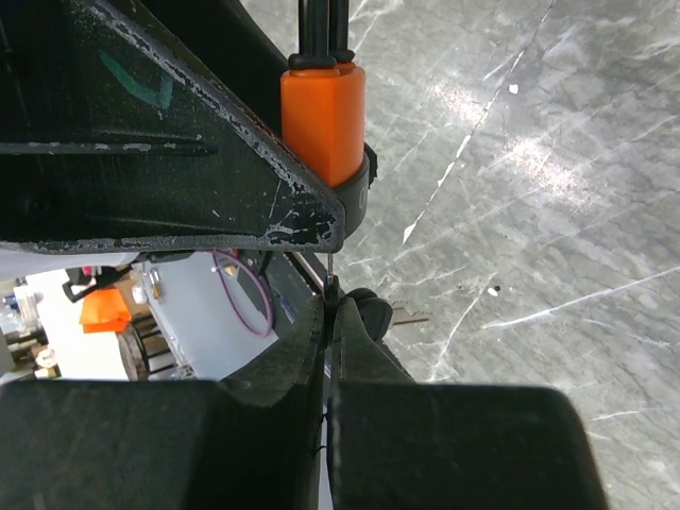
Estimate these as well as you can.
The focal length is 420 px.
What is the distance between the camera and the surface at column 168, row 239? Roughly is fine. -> About 0.10 meters.
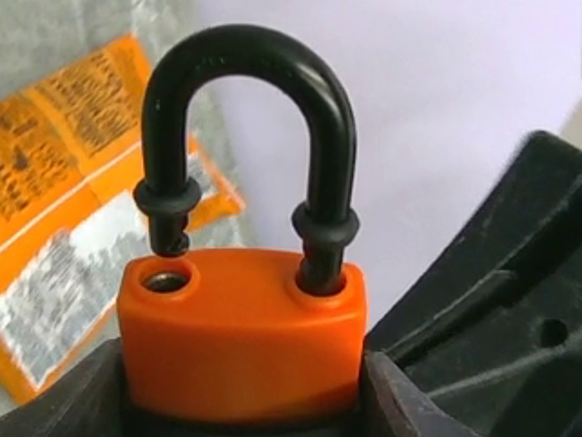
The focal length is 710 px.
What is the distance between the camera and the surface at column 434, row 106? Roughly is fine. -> About 0.67 meters.
